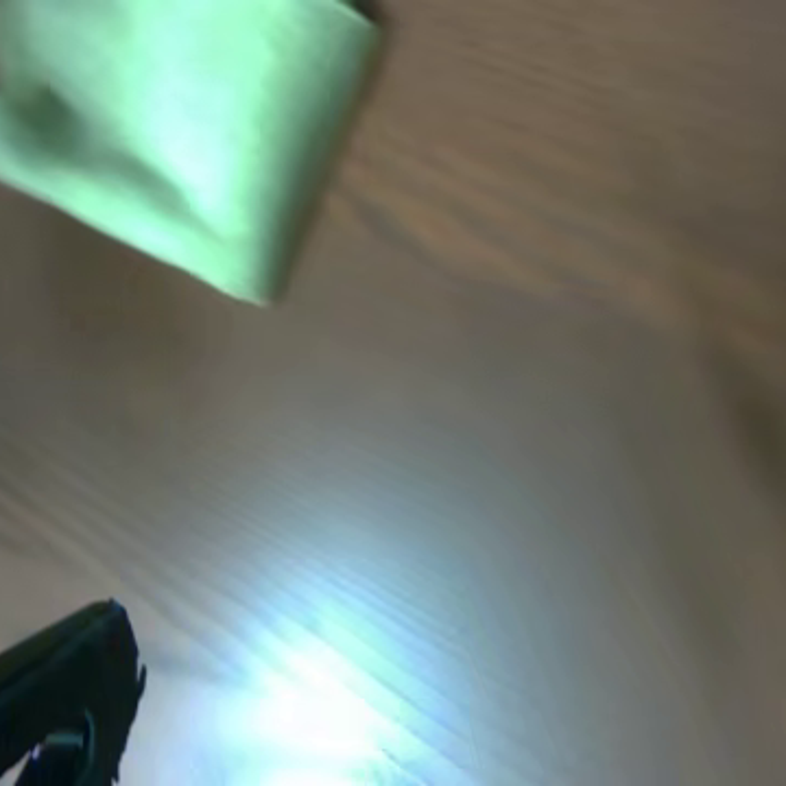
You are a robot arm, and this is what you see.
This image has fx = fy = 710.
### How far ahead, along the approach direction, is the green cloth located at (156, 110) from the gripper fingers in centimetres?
23.9 cm

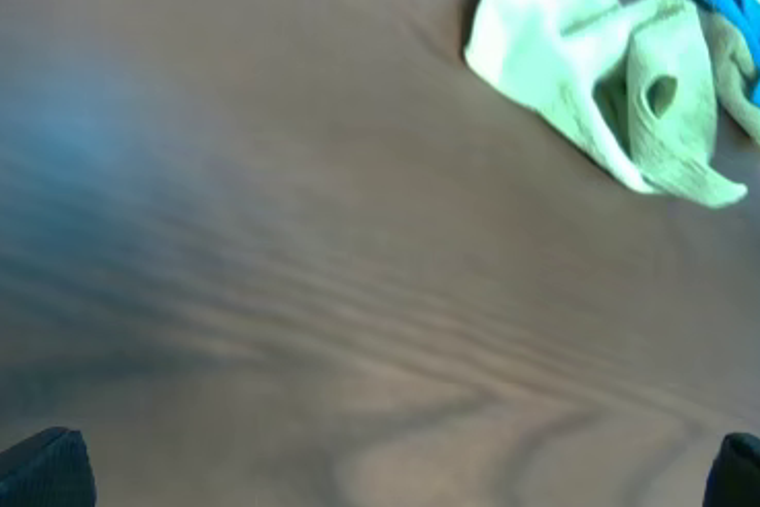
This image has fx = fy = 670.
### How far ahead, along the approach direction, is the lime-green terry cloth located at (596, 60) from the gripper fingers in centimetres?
35.8 cm

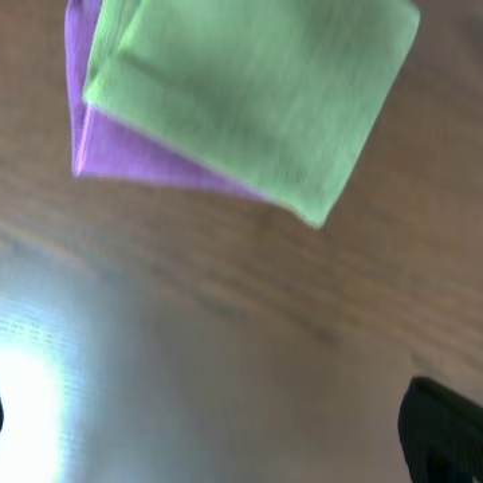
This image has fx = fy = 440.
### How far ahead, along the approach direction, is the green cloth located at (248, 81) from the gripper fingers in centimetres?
16.5 cm

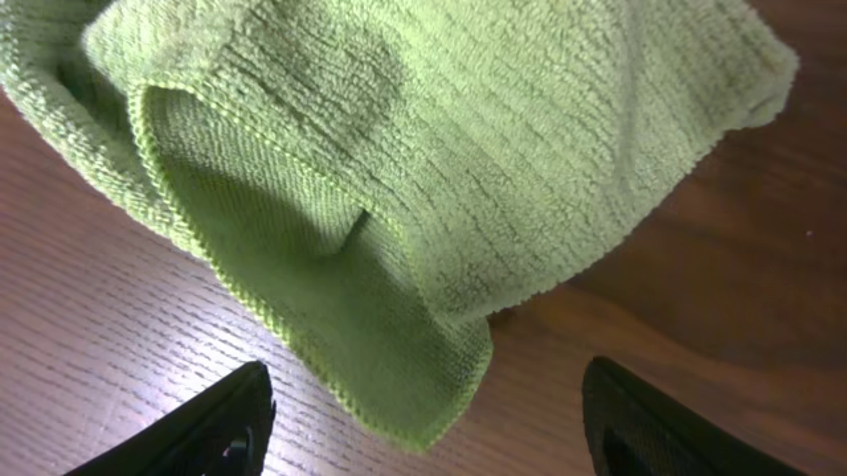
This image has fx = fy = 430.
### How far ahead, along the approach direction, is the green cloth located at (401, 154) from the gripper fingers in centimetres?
4.4 cm

